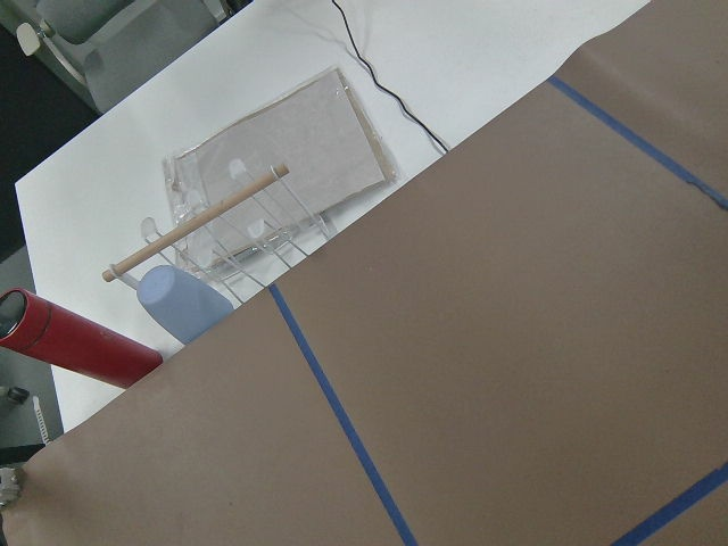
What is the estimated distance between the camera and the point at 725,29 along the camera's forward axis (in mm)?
569

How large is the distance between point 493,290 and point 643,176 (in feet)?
0.621

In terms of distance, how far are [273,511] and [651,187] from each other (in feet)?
1.570

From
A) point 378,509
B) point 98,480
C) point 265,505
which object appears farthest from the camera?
point 98,480

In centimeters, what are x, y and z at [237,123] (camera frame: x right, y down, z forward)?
(-21.7, -26.0, 90.0)

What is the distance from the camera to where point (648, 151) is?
1.767 ft

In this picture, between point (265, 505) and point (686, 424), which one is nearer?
point (686, 424)

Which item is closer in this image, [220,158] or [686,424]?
[686,424]

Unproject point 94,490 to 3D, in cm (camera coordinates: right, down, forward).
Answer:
(-28.6, 22.8, 56.0)

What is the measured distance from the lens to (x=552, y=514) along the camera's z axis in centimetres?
42.0

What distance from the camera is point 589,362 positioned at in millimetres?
464

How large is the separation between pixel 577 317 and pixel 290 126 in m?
0.566

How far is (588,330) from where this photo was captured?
47.7 cm

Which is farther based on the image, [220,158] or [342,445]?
[220,158]

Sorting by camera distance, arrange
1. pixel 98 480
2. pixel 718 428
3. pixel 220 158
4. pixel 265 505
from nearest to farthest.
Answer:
pixel 718 428 → pixel 265 505 → pixel 98 480 → pixel 220 158

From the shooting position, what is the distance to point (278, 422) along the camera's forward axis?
1.731 feet

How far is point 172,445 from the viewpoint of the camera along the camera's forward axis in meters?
0.554

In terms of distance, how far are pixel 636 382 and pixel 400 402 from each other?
204 millimetres

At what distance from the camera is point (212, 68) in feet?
3.236

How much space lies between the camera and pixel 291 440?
0.515 metres

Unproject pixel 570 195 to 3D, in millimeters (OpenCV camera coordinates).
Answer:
(211, -83, 543)

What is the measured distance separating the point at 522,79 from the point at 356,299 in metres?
0.433

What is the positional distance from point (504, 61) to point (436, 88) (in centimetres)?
10.6
